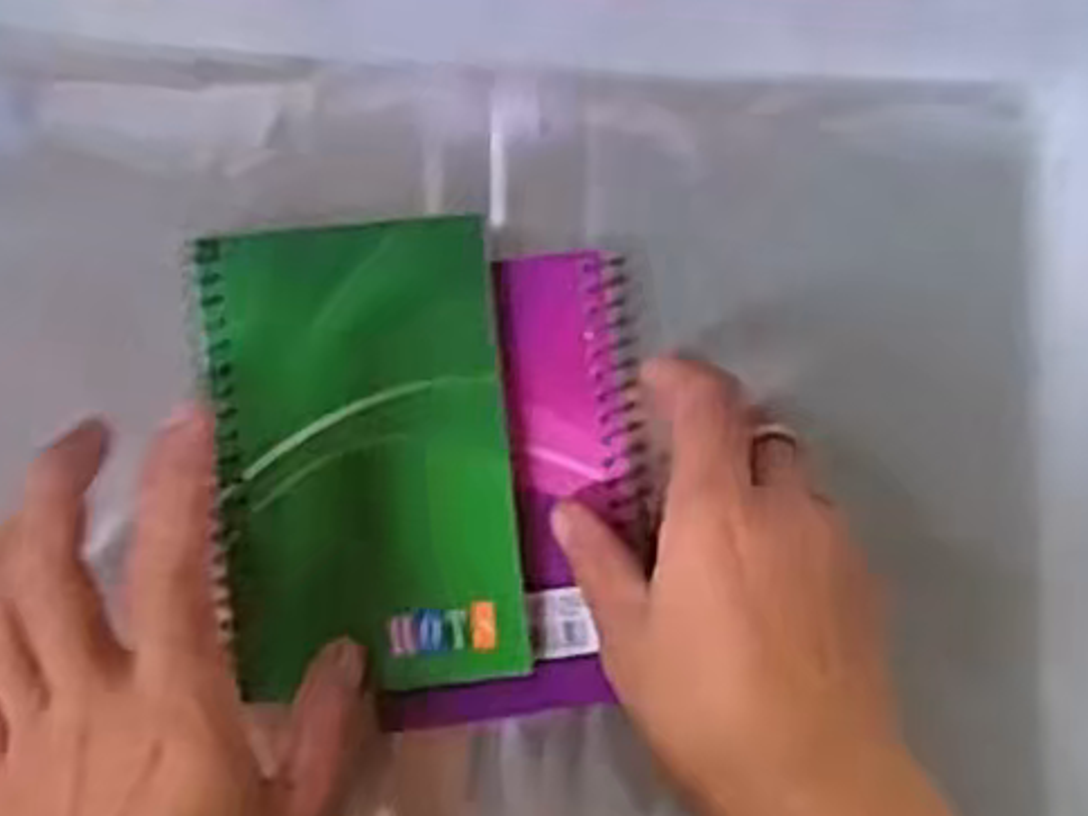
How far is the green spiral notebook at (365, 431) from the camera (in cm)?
43.9
